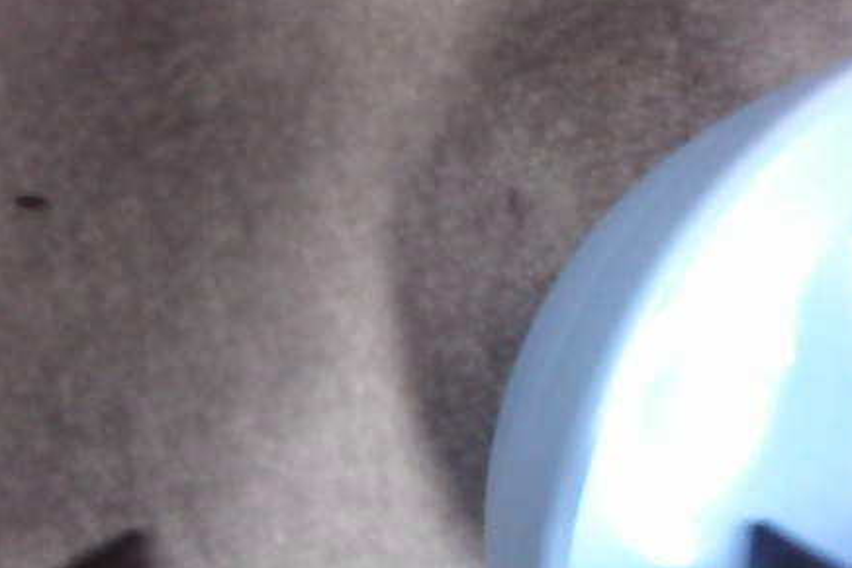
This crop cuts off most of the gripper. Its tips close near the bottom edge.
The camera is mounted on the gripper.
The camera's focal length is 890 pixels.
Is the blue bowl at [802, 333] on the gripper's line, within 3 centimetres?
no
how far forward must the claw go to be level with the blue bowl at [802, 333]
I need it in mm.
46 millimetres
